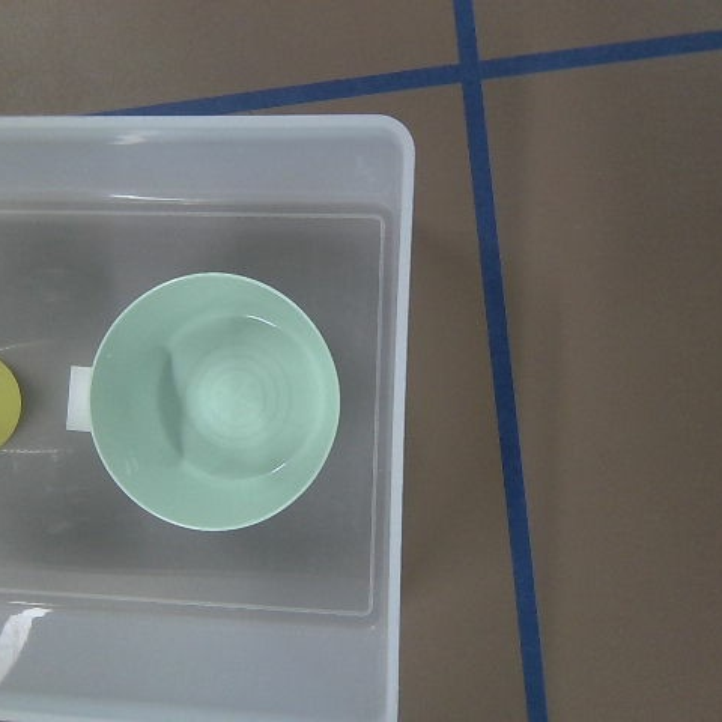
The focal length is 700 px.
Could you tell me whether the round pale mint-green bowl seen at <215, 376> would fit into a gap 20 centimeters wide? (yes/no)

Yes

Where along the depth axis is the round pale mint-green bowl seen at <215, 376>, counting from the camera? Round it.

About 37 centimeters from the camera.

